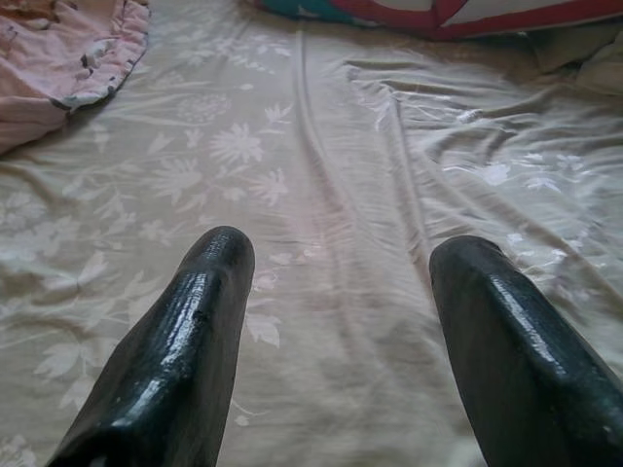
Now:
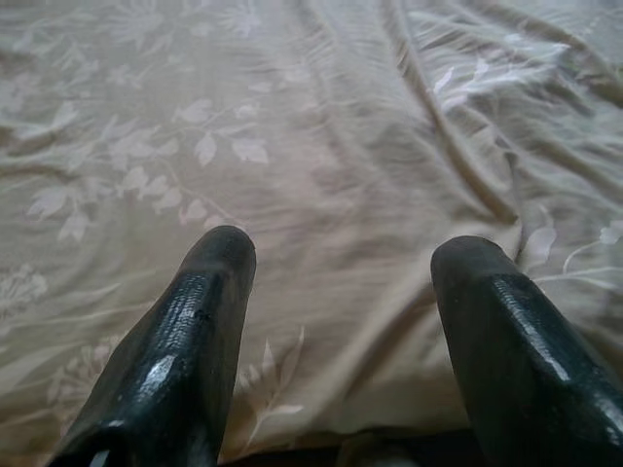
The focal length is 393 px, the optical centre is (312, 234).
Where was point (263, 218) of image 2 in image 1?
[267, 410]
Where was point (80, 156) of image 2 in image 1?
[100, 313]
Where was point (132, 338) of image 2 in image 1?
on the gripper
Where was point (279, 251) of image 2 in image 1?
[279, 452]
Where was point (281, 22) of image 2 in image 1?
[306, 196]
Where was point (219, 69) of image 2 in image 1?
hidden
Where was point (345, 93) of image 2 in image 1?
[358, 278]
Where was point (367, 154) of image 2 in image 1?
[375, 349]
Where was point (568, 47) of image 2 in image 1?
[566, 256]
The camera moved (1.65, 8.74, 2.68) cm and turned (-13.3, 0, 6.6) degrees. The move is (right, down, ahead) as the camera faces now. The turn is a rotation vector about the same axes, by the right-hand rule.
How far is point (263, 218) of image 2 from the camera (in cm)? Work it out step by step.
In image 1: (267, 410)
Lens distortion: small
Without the rotation = (267, 410) rotated by (13.3, 0, -6.6) degrees = (284, 313)
Disparity in y = 313 - 218 = 95 px
Pixels from centre = 313 - 234 = 79 px
Depth = (focal length * move down - pixels from centre * move ahead) / disparity = (393 * 8.74 - 79 * 2.68) / 95 = (3434.82 - 211.72) / 95 = 3223.1 / 95 = 33.9 cm
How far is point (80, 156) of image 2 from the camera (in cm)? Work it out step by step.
In image 1: (100, 313)
Lens distortion: small
Without the rotation = (100, 313) rotated by (13.3, 0, -6.6) degrees = (111, 244)
Disparity in y = 244 - 156 = 88 px
Pixels from centre = 244 - 234 = 10 px
Depth = (focal length * move down - pixels from centre * move ahead) / disparity = (393 * 8.74 - 10 * 2.68) / 88 = (3434.82 - 26.8) / 88 = 3408.02 / 88 = 38.7 cm
